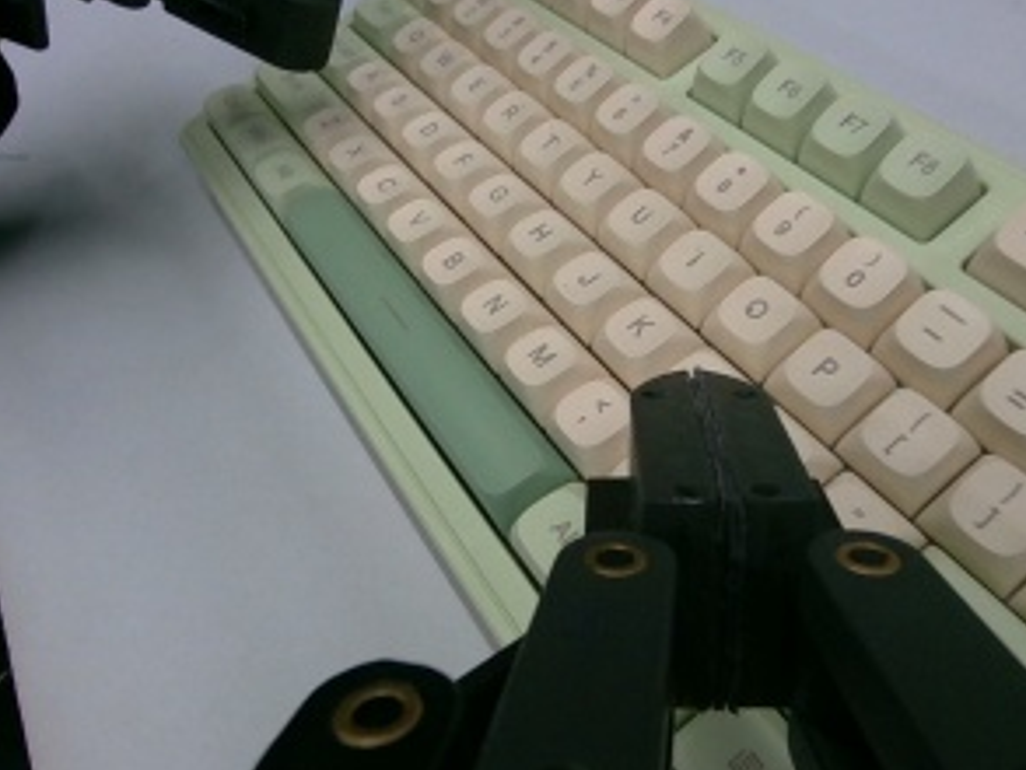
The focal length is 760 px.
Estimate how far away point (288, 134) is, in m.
0.223
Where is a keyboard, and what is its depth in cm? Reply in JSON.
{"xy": [572, 197], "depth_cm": 17.7}
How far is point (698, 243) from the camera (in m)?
0.159
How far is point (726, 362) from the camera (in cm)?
14.7
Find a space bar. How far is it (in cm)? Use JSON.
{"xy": [505, 460], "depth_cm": 14.4}
